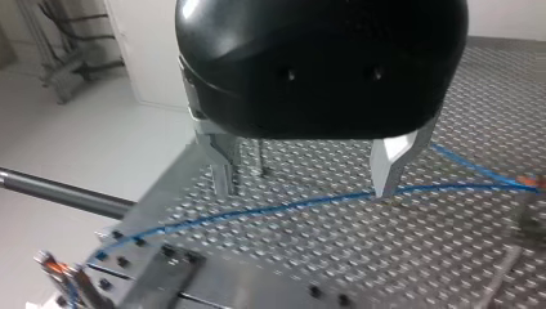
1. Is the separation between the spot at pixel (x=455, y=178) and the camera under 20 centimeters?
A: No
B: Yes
A
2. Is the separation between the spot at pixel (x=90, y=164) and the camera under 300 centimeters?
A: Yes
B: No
A
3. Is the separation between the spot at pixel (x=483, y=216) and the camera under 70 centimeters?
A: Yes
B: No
A
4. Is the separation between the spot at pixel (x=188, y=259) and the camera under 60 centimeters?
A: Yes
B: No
A
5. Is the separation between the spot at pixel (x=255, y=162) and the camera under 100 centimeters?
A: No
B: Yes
B
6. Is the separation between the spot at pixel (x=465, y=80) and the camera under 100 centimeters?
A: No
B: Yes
B
